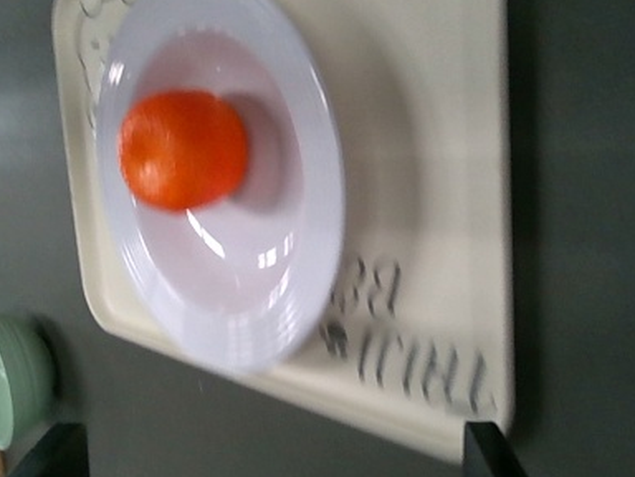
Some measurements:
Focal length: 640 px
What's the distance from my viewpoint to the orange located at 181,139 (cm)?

roughly 33.0 cm

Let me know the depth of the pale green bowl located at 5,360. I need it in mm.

roughly 581 mm

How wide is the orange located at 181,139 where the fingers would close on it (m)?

roughly 0.070 m

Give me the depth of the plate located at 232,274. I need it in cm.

roughly 38.6 cm

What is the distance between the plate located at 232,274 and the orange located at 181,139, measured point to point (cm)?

roughly 9.5 cm

